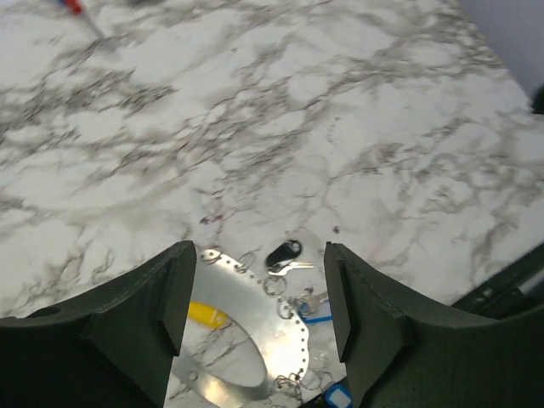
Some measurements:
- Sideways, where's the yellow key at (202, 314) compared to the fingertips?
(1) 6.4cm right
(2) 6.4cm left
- 2
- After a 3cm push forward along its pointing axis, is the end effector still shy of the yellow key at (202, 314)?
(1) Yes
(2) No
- 1
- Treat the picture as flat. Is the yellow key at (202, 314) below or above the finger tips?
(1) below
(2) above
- 1
